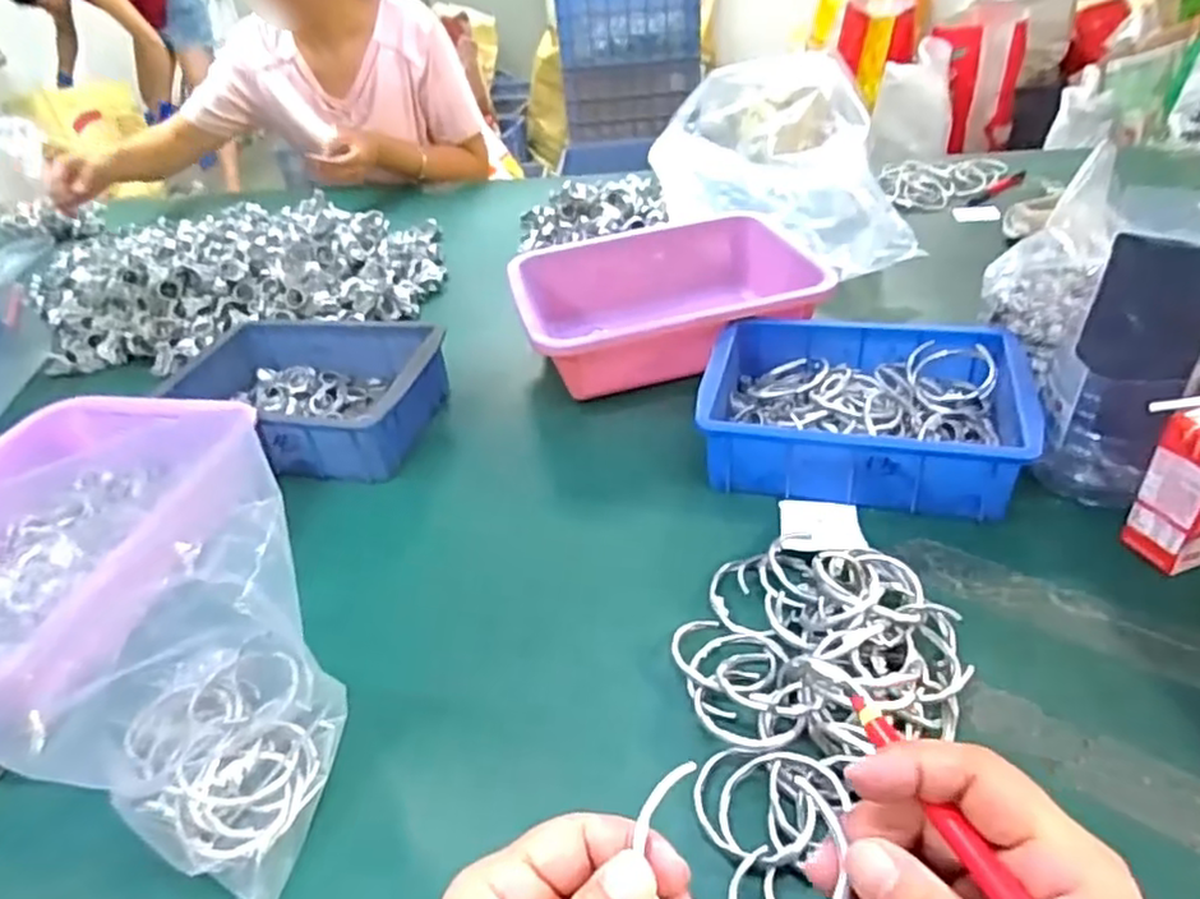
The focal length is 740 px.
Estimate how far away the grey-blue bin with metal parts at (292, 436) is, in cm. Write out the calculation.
Edges: (159, 393), (449, 393)
Real size ≈ 28.7 cm
Apparent size = 449 − 159 = 290 px
Distance from the camera = focal length × real size / apparent size = 740 × 28.7 / 290 = 73.2 cm
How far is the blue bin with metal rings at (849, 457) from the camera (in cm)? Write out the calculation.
Edges: (694, 409), (1045, 426)
Real size ≈ 29.2 cm
Apparent size = √((1045 − 694)² + (426 − 409)²) = 351 px
Distance from the camera = focal length × real size / apparent size = 740 × 29.2 / 351 = 61.6 cm
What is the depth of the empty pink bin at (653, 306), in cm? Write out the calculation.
Edges: (526, 333), (835, 273)
Real size ≈ 33.6 cm
Apparent size = √((835 − 526)² + (333 − 273)²) = 315 px
Distance from the camera = focal length × real size / apparent size = 740 × 33.6 / 315 = 78.9 cm
